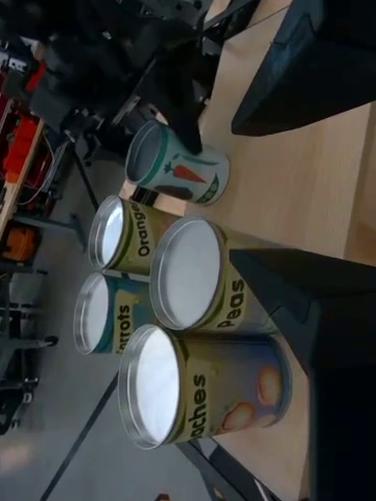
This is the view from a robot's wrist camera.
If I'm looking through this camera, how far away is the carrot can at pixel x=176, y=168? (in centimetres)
30.1 cm.
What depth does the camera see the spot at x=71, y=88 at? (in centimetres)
27.4 cm.
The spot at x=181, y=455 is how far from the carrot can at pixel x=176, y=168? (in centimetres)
189.6 cm.
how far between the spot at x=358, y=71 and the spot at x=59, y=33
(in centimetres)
30.7 cm.
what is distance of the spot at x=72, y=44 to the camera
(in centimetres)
27.2 cm.
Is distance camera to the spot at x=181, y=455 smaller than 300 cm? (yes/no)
Yes.
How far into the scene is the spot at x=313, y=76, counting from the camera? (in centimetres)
6.9 cm.
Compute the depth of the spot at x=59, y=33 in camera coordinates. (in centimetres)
28.3 cm.
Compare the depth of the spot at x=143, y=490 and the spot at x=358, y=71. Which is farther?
The spot at x=143, y=490.
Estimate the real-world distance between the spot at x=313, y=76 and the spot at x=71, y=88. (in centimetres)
26.0 cm.
